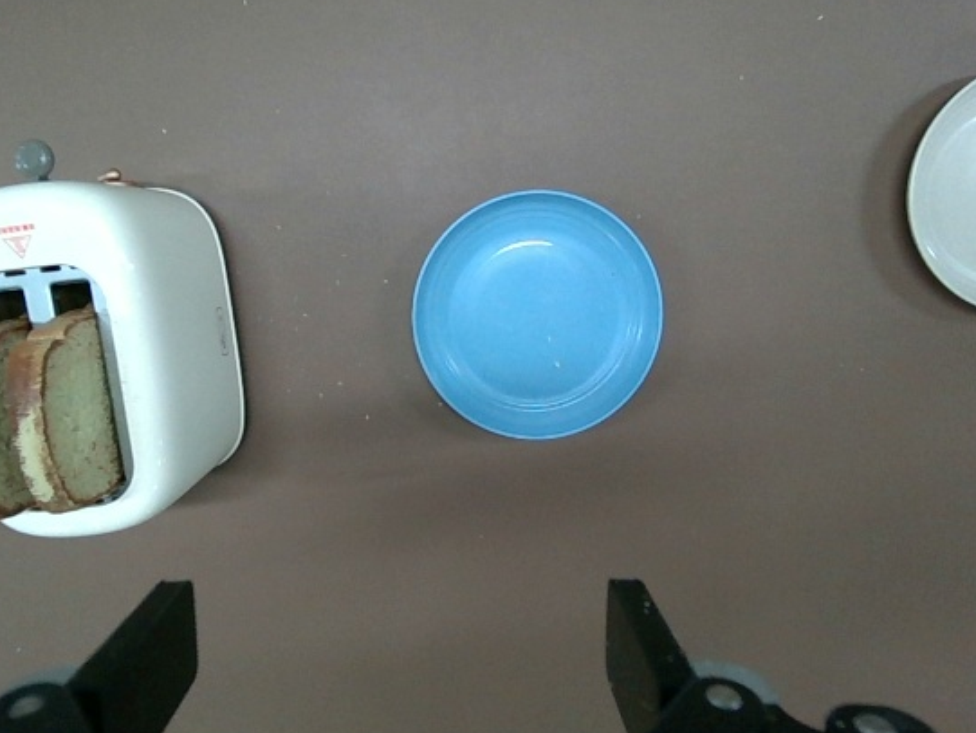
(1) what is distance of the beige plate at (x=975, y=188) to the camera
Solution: ~21.5 in.
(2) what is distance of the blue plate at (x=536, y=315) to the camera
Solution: ~22.4 in.
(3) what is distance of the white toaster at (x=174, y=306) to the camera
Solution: ~18.1 in.
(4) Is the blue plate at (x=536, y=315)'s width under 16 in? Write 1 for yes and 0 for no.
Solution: 1
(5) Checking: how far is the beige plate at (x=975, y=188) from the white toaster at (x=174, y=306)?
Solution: ~24.0 in.
